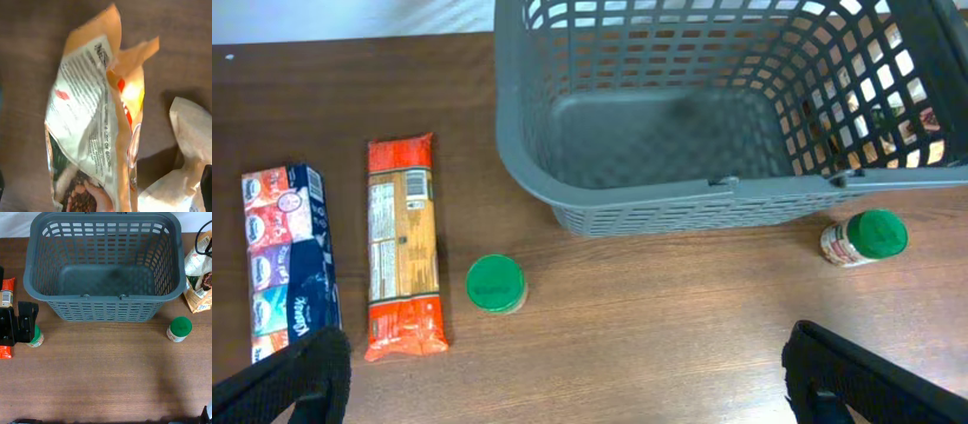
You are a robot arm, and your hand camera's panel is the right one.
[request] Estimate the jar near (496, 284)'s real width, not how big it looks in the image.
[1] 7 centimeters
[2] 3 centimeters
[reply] 1
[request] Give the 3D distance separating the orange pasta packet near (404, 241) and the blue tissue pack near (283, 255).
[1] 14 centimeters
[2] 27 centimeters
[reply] 1
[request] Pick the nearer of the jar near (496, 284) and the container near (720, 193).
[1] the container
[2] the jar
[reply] 1
